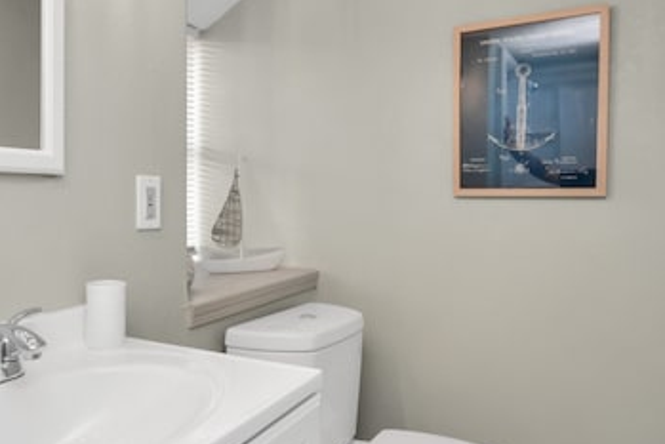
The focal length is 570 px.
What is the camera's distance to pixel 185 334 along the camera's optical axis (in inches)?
55.4

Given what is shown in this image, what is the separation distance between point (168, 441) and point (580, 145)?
1.41 metres

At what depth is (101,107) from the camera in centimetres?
113

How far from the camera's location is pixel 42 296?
3.36 feet

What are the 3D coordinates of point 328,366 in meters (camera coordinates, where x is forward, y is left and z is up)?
(1.63, 0.02, -0.40)

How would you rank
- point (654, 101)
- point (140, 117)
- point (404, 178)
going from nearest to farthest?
point (140, 117) < point (654, 101) < point (404, 178)

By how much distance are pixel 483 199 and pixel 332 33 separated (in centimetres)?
77

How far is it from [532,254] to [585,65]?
56 cm

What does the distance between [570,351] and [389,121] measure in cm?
88

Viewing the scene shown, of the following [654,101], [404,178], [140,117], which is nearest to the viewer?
[140,117]

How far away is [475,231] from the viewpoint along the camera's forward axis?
1827mm

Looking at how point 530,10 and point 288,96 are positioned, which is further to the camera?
point 288,96

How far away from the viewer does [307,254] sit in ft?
6.81

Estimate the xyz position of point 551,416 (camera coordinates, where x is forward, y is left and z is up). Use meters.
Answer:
(1.78, -0.63, -0.56)

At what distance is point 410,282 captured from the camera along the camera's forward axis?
76.0 inches

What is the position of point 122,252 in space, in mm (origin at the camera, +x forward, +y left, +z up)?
(1206, 459, -66)

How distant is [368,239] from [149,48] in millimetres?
1014

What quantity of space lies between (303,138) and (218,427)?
4.69 ft

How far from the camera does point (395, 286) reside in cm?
195

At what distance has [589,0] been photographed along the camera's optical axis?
1.66m

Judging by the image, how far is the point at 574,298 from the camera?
173 centimetres

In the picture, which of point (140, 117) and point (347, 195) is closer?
point (140, 117)

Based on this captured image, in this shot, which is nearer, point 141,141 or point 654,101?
point 141,141
